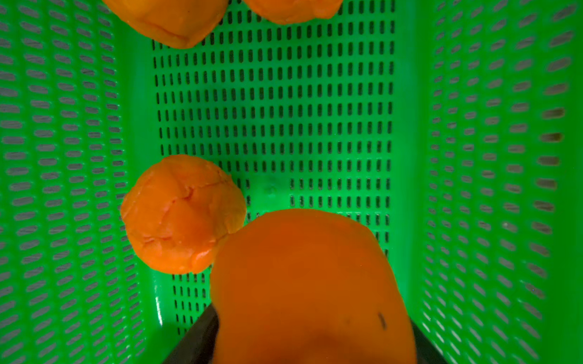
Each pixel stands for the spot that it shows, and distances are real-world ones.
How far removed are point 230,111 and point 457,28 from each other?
0.463 ft

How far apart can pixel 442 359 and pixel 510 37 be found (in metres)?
0.112

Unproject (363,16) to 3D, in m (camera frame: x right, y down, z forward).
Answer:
(0.045, -0.098, 0.147)

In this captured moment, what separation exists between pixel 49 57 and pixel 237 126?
10.8 centimetres

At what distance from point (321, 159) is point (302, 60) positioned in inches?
2.47

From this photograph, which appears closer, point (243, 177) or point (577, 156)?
point (577, 156)

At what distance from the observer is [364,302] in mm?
66

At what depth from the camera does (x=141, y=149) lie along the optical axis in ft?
0.594

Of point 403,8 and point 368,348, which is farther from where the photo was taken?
point 403,8

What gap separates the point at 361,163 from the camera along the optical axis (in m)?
0.160

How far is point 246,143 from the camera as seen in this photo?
0.170m

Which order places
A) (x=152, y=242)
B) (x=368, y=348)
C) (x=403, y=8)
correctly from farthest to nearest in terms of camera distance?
(x=403, y=8) > (x=152, y=242) > (x=368, y=348)

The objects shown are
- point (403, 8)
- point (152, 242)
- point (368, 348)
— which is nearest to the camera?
point (368, 348)

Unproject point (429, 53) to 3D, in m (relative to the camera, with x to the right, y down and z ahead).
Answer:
(0.085, -0.074, 0.143)

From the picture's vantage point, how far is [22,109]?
0.420 feet

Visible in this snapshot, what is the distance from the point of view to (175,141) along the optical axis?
0.580 feet

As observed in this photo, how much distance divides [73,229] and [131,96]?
9.1cm

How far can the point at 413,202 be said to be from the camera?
15.7 centimetres

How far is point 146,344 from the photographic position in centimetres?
19.7

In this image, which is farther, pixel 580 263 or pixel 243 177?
pixel 243 177

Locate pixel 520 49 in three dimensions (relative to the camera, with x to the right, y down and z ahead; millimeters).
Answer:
(86, -47, 86)

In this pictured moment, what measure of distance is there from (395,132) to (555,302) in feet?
0.344

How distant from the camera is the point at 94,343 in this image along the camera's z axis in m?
0.165
